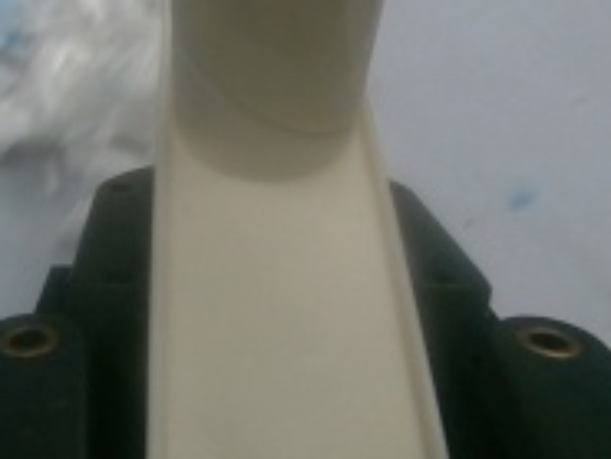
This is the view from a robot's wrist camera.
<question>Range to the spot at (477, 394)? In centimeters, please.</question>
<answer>Its depth is about 7.9 centimeters.</answer>
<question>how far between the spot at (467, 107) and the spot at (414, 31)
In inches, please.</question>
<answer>It comes to 1.6 inches.</answer>
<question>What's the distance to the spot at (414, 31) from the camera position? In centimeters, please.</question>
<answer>29.0 centimeters or so.</answer>
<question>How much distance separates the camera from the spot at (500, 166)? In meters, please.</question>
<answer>I'd estimate 0.258 meters.</answer>
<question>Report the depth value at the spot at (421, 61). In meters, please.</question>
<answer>The camera is 0.281 meters from the spot at (421, 61).</answer>
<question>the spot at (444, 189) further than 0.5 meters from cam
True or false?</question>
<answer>False.</answer>
